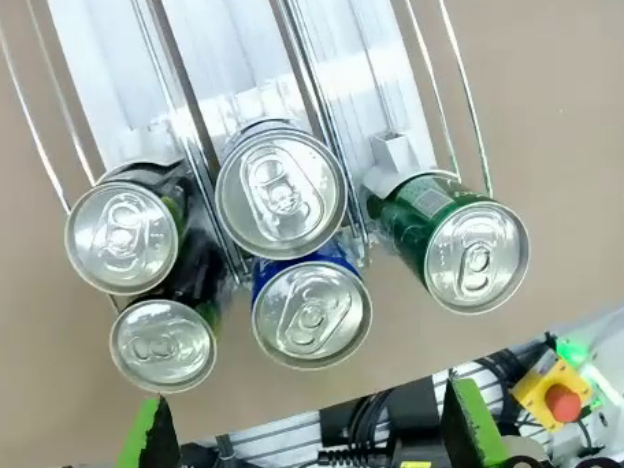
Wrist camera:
Tell me how far into the scene the spot at (412, 260) sits, measured from the camera.
Answer: approximately 222 mm
How far away does the spot at (576, 341) sit from the point where this was shot?
Answer: approximately 572 mm
How far does the spot at (412, 260) sit from the spot at (69, 360)?
Answer: approximately 287 mm
Does the spot at (490, 314) fall at a range of less than 210 mm from the camera?
Answer: no
Let me know the depth of the spot at (212, 126).
Answer: approximately 312 mm
Give the depth of the spot at (69, 360) relative to the camera.
Answer: approximately 354 mm
Please compare the spot at (509, 256) and the spot at (331, 409) and say which is nearer to the camera.
Answer: the spot at (509, 256)
